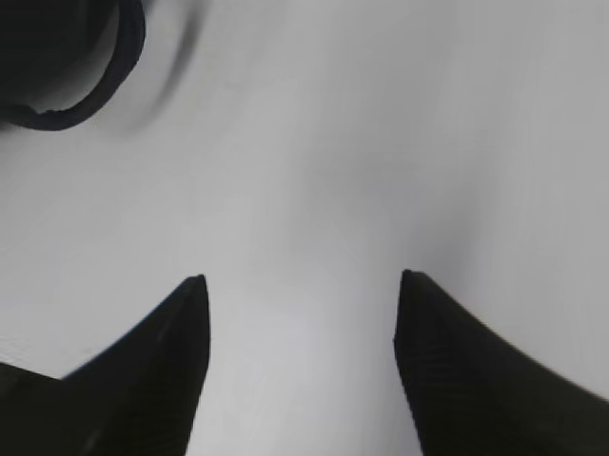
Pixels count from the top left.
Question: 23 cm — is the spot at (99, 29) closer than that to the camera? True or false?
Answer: False

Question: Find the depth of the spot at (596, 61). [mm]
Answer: That's 357 mm.

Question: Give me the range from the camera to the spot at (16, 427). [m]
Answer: Approximately 0.060 m.

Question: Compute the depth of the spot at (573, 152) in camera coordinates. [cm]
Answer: Somewhere near 34.7 cm.

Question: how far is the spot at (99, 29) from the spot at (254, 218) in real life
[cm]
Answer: Approximately 16.5 cm.

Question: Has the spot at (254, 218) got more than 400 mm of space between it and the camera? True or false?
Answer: False

